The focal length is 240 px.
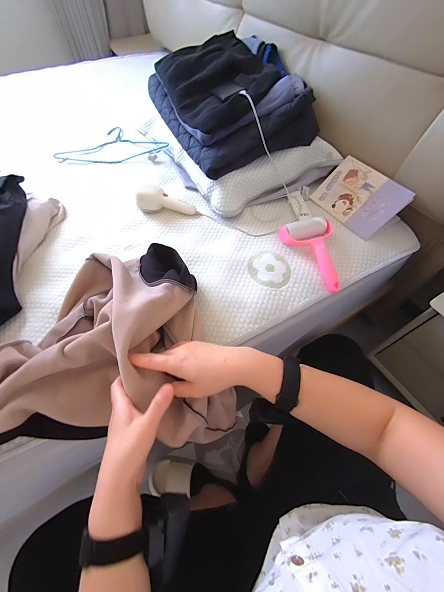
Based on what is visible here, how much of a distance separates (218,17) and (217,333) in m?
1.160

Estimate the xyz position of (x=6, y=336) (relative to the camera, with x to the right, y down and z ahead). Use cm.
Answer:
(-41.7, 8.0, 47.4)

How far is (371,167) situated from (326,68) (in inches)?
10.98

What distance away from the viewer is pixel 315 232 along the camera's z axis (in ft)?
1.950

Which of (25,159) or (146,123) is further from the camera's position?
(146,123)

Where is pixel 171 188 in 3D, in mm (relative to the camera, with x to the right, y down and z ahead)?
(-155, -330, 747)

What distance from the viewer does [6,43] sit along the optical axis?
152.1 centimetres

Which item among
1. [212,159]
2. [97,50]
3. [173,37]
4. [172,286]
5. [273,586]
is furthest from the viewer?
[97,50]

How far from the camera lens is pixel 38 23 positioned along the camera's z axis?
58.22 inches

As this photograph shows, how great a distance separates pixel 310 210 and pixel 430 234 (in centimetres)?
30.6

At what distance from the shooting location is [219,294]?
1.726 ft

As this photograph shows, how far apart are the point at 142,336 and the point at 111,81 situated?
1443 millimetres

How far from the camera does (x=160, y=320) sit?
37.7 centimetres

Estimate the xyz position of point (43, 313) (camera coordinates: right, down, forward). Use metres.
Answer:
(-0.368, 0.036, 0.503)

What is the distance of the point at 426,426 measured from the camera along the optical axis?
0.907ft

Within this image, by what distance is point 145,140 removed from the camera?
2.908 feet

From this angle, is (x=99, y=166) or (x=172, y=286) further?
(x=99, y=166)

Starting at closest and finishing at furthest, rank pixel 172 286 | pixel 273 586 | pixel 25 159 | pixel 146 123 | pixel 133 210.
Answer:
pixel 273 586 → pixel 172 286 → pixel 133 210 → pixel 25 159 → pixel 146 123

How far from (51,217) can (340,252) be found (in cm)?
75.2

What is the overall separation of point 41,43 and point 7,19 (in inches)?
6.78

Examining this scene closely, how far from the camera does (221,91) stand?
68.3 cm

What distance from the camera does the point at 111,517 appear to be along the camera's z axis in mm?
245

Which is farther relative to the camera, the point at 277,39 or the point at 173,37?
the point at 173,37
